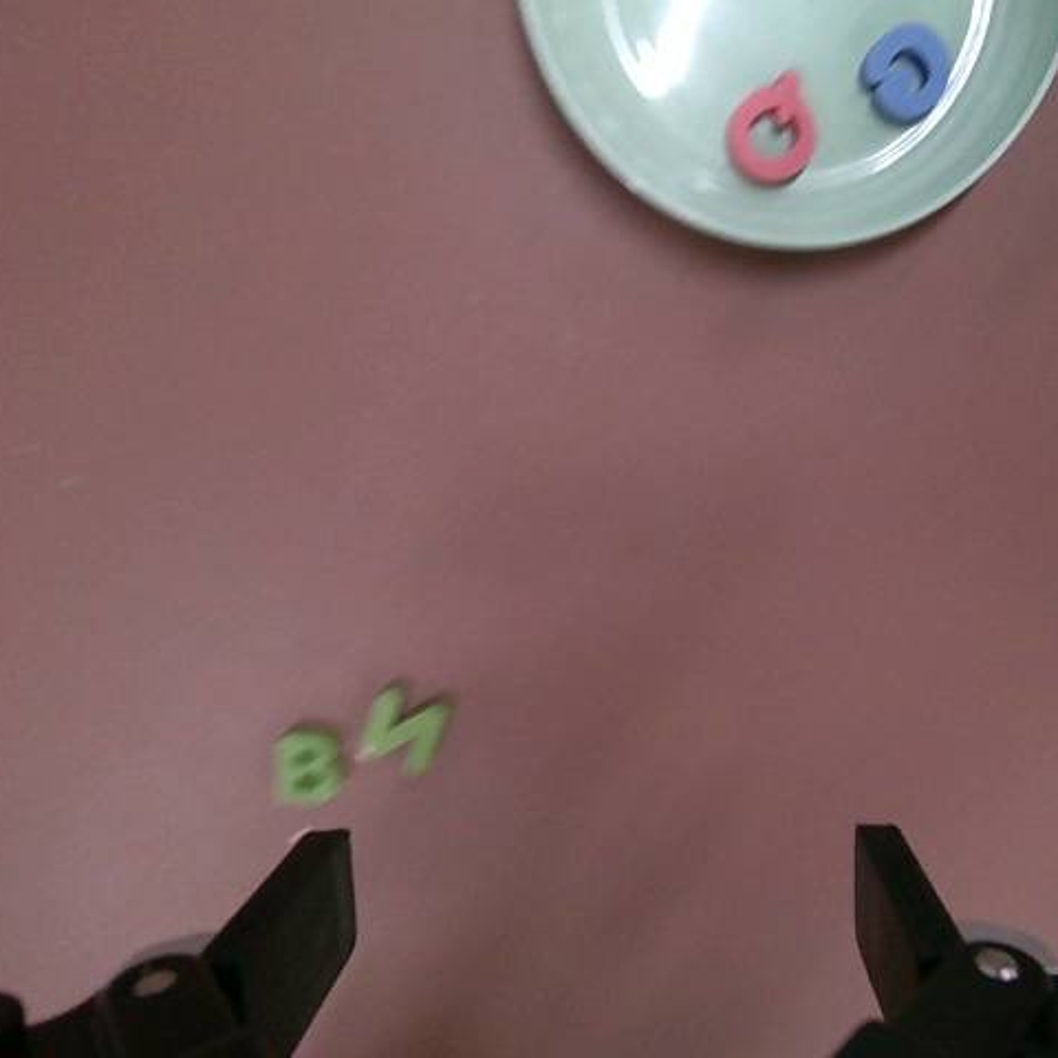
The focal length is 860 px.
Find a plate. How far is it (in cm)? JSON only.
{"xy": [655, 133], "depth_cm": 31.0}
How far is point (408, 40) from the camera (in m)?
0.308
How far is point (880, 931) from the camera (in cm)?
13.0
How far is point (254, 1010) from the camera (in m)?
0.113
